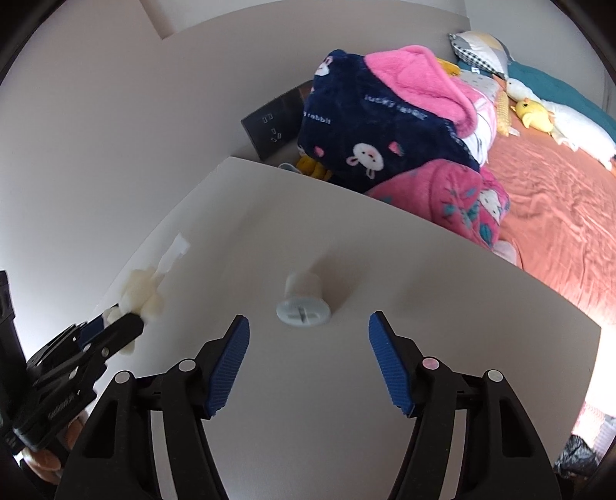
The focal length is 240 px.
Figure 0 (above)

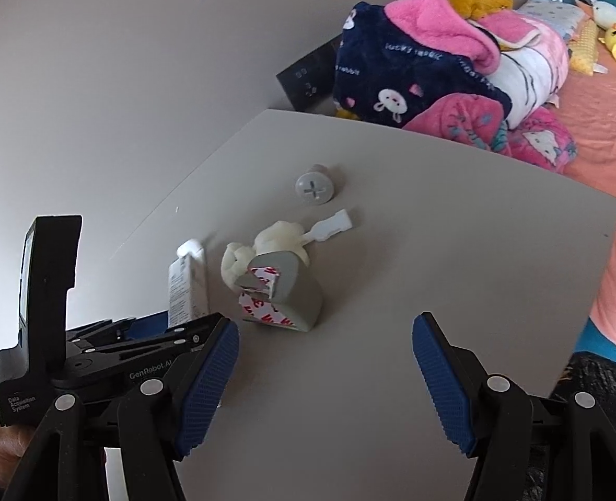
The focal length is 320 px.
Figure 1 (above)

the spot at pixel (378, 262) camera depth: 0.219 meters
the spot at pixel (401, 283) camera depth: 0.202 meters
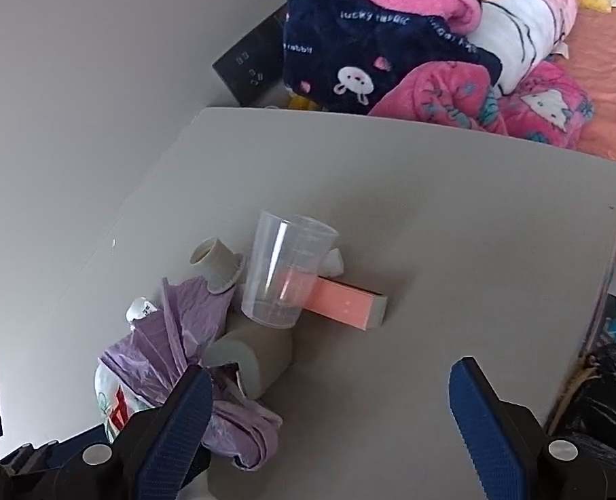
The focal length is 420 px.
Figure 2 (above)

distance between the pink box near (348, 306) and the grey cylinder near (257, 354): 0.056 meters
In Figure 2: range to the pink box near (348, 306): 0.221 meters
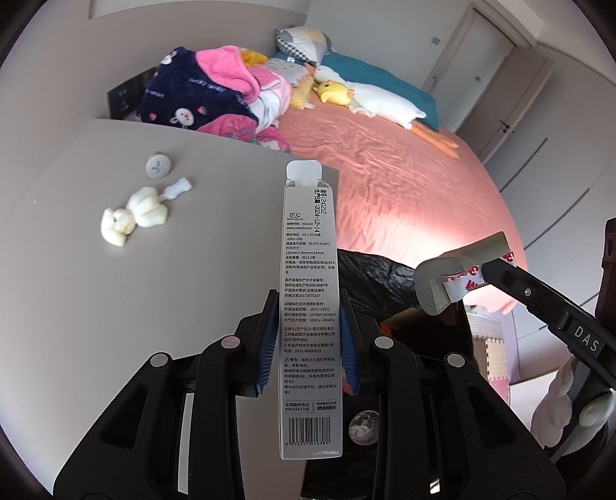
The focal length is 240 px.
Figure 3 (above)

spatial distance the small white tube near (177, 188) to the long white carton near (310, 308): 0.215 meters
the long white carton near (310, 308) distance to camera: 0.102 meters
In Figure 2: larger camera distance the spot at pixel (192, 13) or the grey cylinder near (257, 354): the spot at pixel (192, 13)
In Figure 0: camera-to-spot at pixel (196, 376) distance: 0.069 meters
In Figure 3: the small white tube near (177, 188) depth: 0.230 meters
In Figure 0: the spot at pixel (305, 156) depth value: 0.391 meters
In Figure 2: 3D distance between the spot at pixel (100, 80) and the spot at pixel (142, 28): 0.083 meters
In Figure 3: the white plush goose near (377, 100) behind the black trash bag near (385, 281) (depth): 0.811 meters
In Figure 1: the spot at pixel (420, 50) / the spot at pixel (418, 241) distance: 0.314 meters
